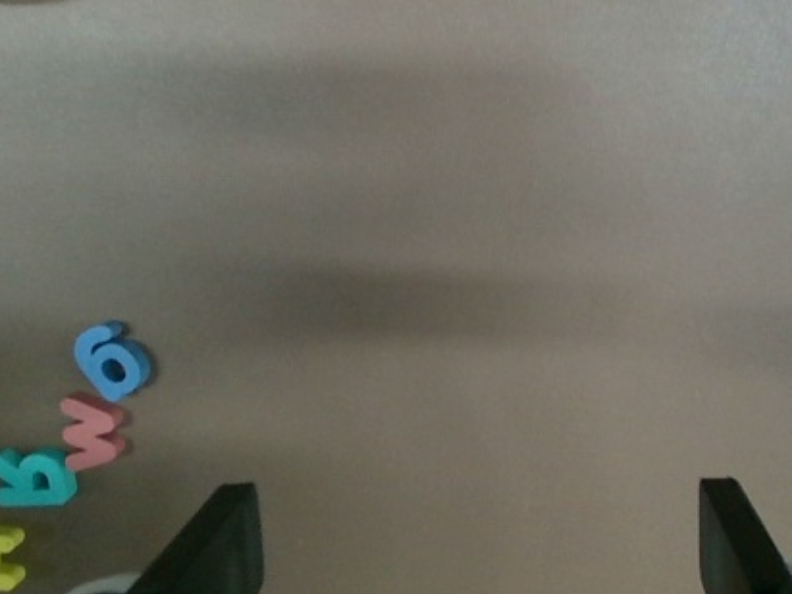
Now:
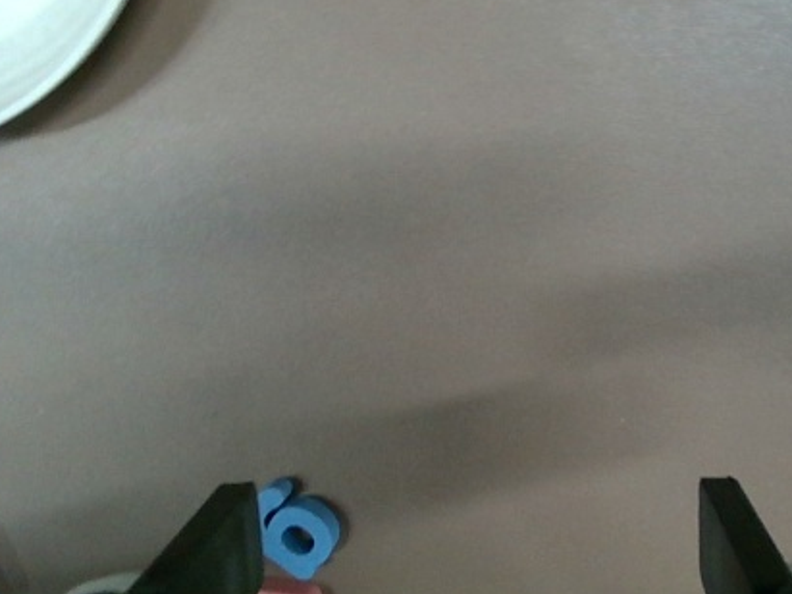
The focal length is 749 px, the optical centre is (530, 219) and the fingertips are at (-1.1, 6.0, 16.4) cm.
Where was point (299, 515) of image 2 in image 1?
[119, 352]
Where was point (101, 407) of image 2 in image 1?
out of view
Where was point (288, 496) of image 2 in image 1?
[116, 335]
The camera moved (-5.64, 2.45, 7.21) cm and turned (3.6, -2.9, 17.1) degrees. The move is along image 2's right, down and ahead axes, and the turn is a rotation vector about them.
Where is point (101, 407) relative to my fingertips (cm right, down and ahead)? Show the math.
Same point in image 1: out of view, so can't triangulate
Depth by eye ≈ 25.7 cm
Right of the camera ≈ -14.9 cm
Down from the camera ≈ 6.6 cm
From the fingertips = (right, down, depth) - fingertips = (-14.9, 6.6, 25.7) - (-1.1, 6.0, 16.4) = (-13.8, 0.6, 9.3) cm
Is that point where the fingertips would close? no
